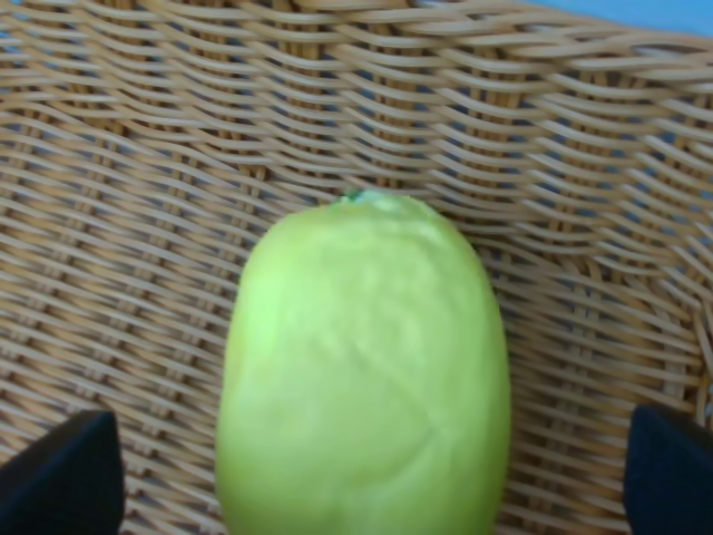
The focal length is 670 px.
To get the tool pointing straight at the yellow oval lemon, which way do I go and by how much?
0.1 in to the left and 0.3 in up.
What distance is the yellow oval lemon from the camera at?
The camera is 4.9 in from the yellow oval lemon.
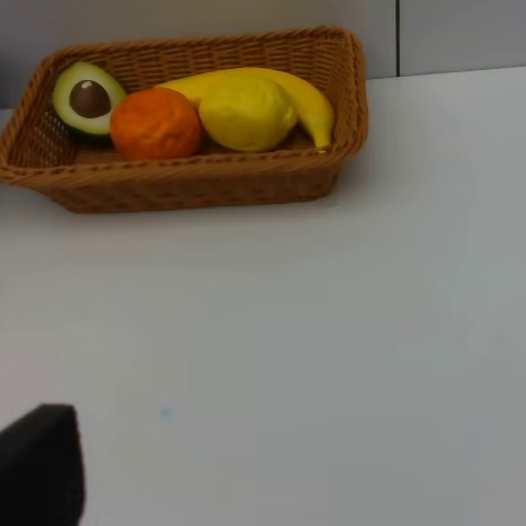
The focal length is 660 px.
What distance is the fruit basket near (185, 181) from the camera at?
The camera is 19.9 in from the fruit basket.
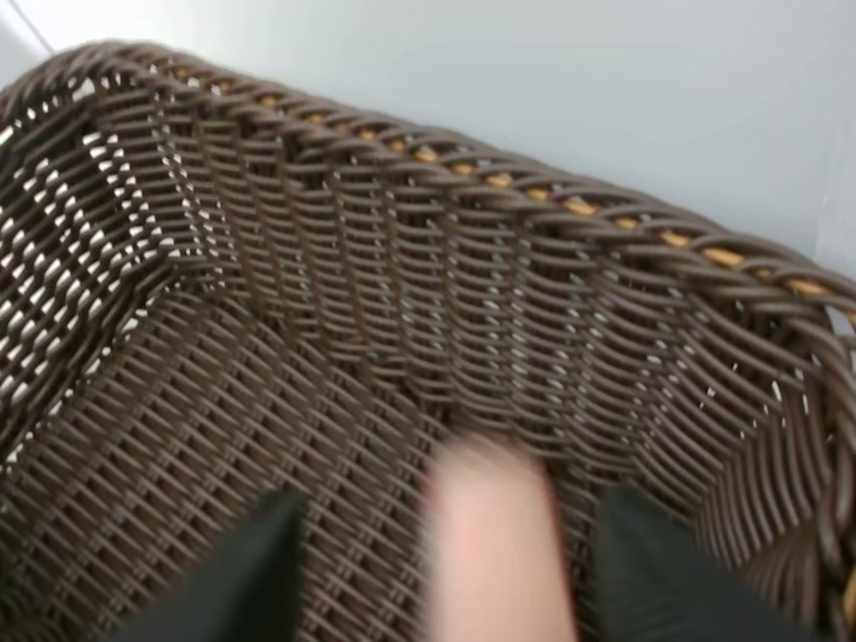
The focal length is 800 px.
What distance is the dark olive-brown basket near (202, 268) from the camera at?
The camera is 12.5 in from the dark olive-brown basket near (202, 268).
